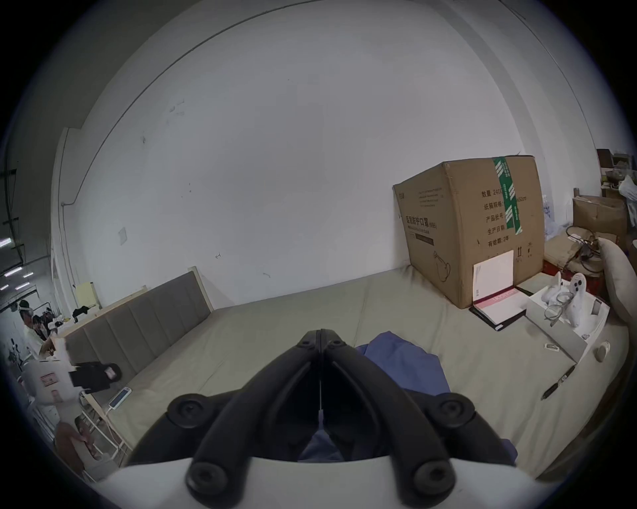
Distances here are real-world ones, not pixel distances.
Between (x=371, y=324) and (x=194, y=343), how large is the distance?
3.011ft

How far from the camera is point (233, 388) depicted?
0.46 metres

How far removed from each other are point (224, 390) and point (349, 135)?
1378 mm

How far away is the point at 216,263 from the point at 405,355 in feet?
4.31

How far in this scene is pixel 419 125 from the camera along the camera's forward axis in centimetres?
91.5

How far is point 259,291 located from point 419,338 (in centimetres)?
106.7

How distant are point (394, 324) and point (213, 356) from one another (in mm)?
764

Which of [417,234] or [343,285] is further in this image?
[343,285]

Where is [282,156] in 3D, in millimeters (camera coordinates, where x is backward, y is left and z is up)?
(-1065, 225, 617)

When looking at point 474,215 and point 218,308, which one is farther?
point 218,308

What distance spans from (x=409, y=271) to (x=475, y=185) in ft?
2.13

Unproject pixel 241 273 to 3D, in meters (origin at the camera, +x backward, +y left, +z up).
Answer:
(-1.258, 0.547, -0.131)

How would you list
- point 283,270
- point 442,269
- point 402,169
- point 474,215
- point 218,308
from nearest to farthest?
point 474,215 → point 442,269 → point 402,169 → point 283,270 → point 218,308

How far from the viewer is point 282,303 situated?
109.4cm

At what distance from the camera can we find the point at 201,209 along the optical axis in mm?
1191

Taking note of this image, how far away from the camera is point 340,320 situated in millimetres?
731

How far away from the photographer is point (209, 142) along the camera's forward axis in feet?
3.54

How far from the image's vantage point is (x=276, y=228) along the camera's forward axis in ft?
3.82

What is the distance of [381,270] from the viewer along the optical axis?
45.17 inches

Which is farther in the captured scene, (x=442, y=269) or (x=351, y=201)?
(x=351, y=201)

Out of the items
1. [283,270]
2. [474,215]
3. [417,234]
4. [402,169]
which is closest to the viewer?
[474,215]

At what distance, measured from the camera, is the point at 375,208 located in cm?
107.8

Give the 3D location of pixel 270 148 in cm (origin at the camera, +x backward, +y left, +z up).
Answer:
(-106.0, 30.6, 67.7)
